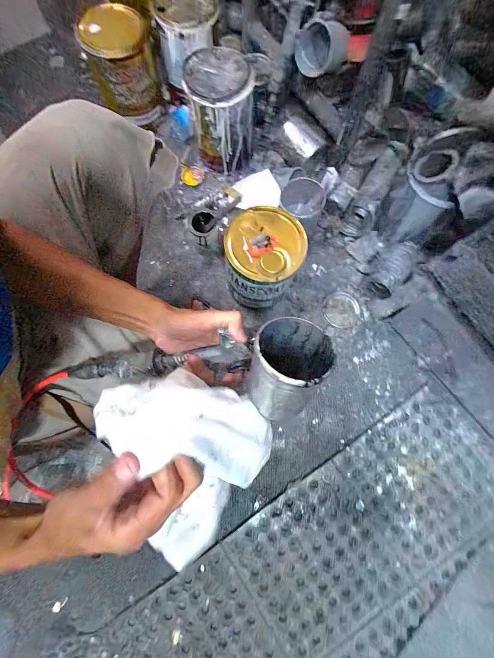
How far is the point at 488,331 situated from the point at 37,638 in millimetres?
1158

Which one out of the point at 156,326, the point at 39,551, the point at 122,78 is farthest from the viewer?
the point at 122,78

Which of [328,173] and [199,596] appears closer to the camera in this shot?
[199,596]

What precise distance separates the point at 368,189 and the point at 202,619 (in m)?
1.018

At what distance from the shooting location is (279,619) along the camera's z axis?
0.608m

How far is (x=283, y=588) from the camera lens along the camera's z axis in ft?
2.040

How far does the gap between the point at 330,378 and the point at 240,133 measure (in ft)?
2.184

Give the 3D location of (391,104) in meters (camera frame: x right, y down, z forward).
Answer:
(0.333, -0.520, 0.676)

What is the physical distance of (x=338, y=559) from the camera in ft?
2.069

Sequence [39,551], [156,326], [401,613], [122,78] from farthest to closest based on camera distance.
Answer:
[122,78] > [401,613] > [156,326] > [39,551]

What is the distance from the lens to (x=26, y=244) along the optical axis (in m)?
0.352

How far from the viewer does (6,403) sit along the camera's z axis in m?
0.360

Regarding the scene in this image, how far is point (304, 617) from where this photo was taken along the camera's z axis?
607 millimetres

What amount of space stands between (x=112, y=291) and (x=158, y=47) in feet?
2.871

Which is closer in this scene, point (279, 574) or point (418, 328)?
point (279, 574)

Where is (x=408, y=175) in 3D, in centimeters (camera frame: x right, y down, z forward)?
(34.5, -32.9, 62.6)

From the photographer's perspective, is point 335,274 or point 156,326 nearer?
point 156,326

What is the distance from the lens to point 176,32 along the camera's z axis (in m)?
0.720

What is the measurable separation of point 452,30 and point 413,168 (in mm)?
283

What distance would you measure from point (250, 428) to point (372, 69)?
811mm

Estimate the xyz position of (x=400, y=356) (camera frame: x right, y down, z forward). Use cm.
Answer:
(37.8, 6.8, 72.1)

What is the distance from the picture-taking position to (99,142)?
340mm

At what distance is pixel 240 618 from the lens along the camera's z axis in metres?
0.608
